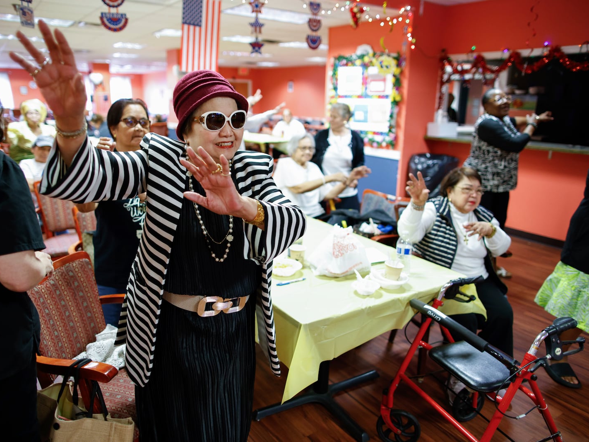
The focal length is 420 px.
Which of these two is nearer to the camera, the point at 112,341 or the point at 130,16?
the point at 112,341

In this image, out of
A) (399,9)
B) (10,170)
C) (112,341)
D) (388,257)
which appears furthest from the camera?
(399,9)

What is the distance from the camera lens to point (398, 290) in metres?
2.12

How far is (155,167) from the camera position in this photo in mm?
1091

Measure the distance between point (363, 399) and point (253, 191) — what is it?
1.74 metres

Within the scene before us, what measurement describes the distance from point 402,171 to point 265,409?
15.8ft

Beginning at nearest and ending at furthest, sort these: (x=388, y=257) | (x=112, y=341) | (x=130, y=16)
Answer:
(x=112, y=341) → (x=388, y=257) → (x=130, y=16)

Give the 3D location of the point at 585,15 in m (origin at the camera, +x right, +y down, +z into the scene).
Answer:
(3.24, -2.28, 4.83)

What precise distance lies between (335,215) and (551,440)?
1934mm

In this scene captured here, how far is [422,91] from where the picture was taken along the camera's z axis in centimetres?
633

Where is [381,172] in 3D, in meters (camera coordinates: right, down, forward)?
(1.37, -0.76, 6.72)

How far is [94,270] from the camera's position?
2.22 metres

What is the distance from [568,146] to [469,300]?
13.7 ft

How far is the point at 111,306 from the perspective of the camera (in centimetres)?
214

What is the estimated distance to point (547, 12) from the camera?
5.15m

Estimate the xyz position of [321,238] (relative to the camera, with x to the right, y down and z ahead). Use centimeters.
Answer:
(18, 12, 285)

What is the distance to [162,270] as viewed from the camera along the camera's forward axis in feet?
3.68

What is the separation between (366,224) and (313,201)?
0.62 metres

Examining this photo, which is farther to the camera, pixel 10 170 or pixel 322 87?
pixel 322 87

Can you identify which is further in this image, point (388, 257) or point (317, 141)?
point (317, 141)

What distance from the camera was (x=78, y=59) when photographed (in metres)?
15.1

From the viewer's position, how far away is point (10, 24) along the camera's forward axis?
7950mm

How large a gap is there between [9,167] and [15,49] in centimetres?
1457
